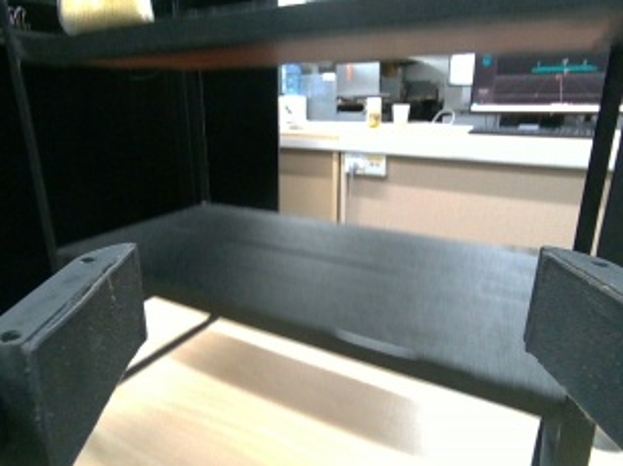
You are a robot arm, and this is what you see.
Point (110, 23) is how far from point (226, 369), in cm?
29.6 cm
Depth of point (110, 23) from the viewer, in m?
0.290 m
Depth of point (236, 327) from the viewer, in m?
0.475 m
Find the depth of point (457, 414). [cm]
34.9 cm
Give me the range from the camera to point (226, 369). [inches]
15.9 in
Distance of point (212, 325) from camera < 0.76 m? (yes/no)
Yes
